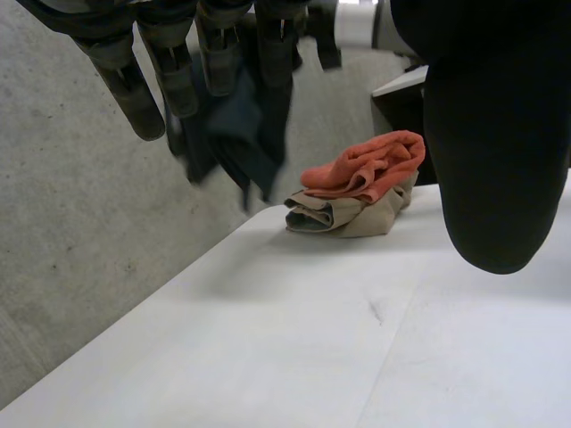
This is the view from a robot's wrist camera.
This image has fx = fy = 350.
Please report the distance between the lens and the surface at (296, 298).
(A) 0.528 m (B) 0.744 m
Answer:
(A)
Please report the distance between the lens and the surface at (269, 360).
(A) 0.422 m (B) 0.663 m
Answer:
(A)
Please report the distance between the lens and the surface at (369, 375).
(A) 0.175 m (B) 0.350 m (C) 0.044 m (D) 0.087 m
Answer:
(B)
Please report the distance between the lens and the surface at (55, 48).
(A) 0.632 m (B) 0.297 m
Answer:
(A)
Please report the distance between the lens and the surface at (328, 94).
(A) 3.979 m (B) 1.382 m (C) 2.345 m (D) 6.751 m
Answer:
(B)
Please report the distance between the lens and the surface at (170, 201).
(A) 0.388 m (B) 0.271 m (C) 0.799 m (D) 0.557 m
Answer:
(C)
